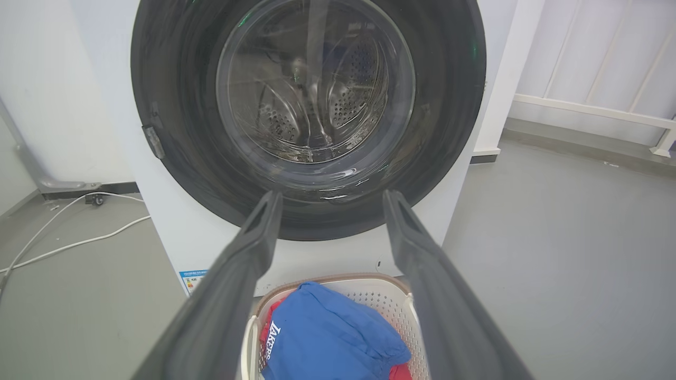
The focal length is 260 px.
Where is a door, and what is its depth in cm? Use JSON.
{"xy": [174, 79], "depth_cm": 33.7}
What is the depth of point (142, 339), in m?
0.558
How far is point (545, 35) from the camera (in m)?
1.355
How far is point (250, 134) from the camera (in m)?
0.439
